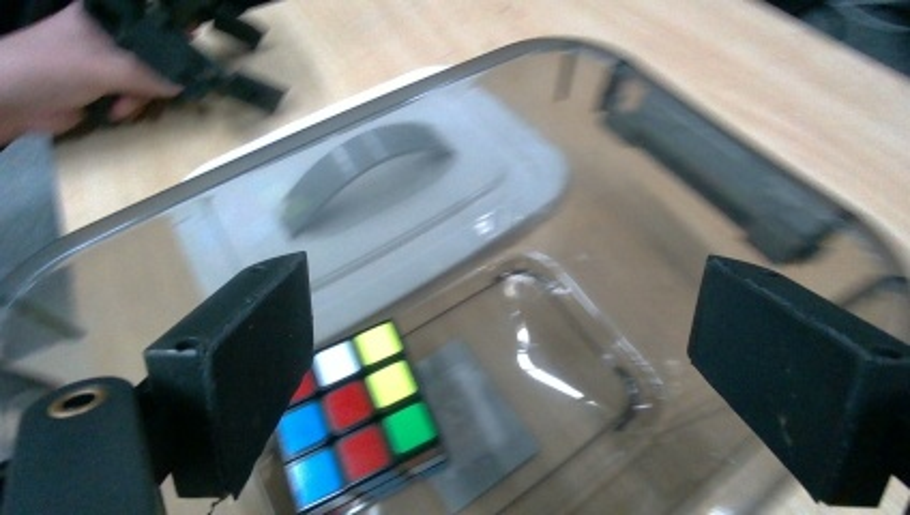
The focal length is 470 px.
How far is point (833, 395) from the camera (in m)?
0.063
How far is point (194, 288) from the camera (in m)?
0.279
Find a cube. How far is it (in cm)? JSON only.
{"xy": [355, 415], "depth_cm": 20.9}
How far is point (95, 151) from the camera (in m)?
0.354
